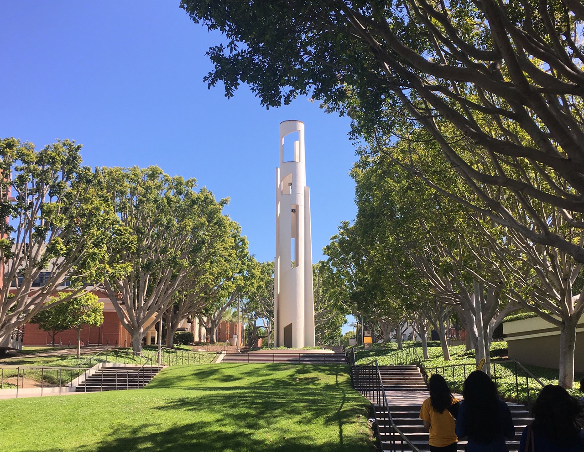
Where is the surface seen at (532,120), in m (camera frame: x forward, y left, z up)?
(6.60, -3.07, 1.35)

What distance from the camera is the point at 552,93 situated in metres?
6.45

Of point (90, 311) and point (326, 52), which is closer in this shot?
point (326, 52)

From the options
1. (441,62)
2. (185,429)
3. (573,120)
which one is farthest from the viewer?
(185,429)

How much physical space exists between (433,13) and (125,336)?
51096mm

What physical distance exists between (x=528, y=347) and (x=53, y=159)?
24.8 m

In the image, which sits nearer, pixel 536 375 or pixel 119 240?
pixel 536 375

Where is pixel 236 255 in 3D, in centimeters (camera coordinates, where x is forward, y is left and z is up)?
(4388, 470, -254)

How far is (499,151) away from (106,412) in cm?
1078

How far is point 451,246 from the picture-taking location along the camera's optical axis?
1672 cm

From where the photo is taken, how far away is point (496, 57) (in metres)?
7.23

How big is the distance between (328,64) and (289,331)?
36.5 m

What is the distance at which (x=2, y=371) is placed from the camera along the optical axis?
2048cm

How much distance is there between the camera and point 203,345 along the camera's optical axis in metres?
52.3

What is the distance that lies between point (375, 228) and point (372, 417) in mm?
12585

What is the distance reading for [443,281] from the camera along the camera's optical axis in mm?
23328

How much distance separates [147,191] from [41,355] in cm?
1190

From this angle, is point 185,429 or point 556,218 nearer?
point 185,429

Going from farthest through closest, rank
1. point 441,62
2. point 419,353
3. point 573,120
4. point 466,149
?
1. point 419,353
2. point 466,149
3. point 441,62
4. point 573,120

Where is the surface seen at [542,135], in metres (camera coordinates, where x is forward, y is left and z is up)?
(6.70, -3.25, 1.17)

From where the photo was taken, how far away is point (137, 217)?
111ft

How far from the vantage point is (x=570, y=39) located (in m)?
8.52

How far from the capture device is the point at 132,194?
34094mm
